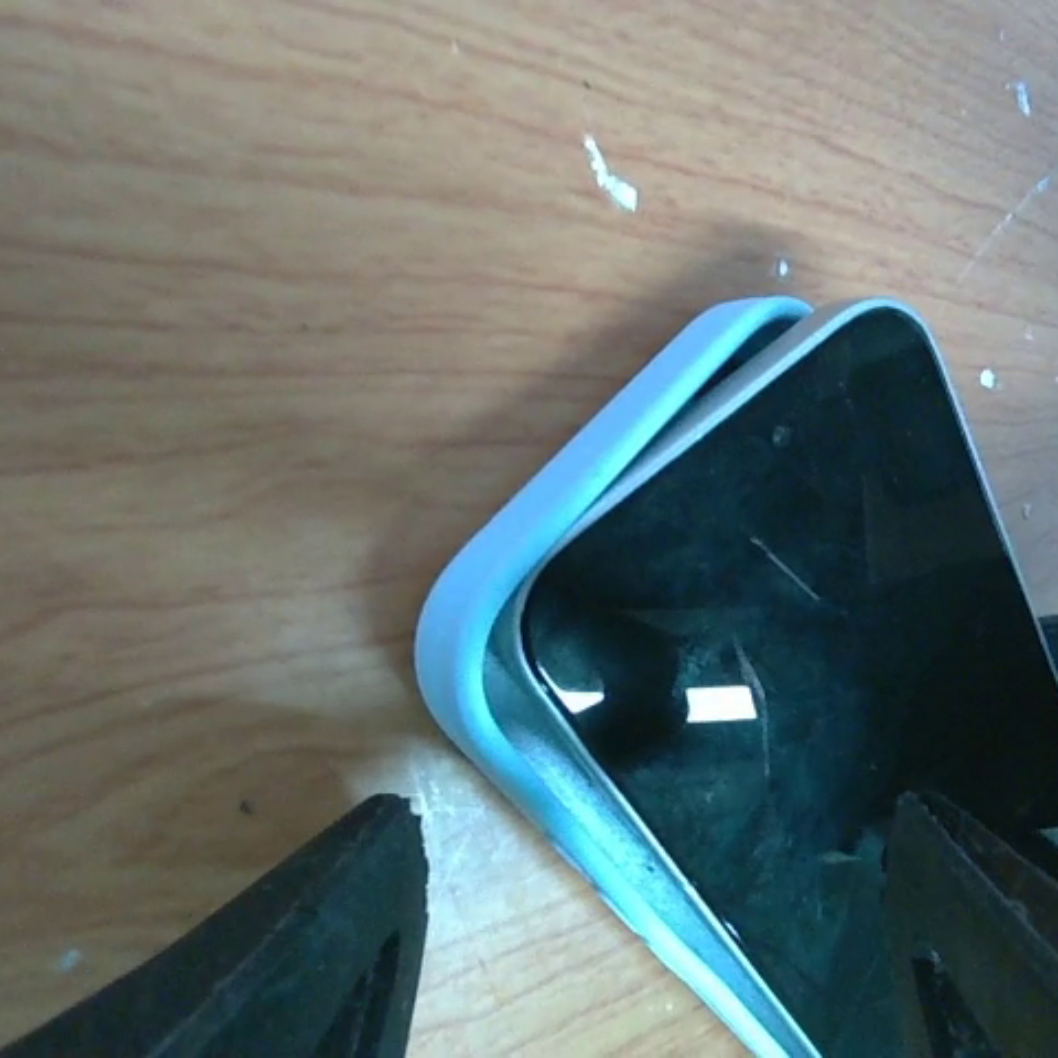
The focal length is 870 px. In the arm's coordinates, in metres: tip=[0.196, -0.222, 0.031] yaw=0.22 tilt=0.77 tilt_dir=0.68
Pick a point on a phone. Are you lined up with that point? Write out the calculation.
Phone: pixel (746, 627)
Going straight down, the gripper lands at: (601, 817)
Offset right in the image ≈ 0.020 m
Offset up in the image ≈ 0.021 m
Image right, in the arm's axes = (cos(yaw), sin(yaw)) = (cos(0.22), sin(0.22)) = (0.976, 0.218)
Image up, in the arm's axes = (-sin(yaw), cos(yaw)) = (-0.218, 0.976)
Move = offset right × image right + offset up × image up = 0.020 × (0.976, 0.218) + 0.021 × (-0.218, 0.976) = (0.015, 0.025) m
Goal = tip + move = (0.196, -0.222) + (0.015, 0.025) = (0.211, -0.197) m
Distance to move = √(0.015² + 0.025²) = 0.029 m
Lined up (within 0.02 m)? 0.029 ≥ 0.02, so no
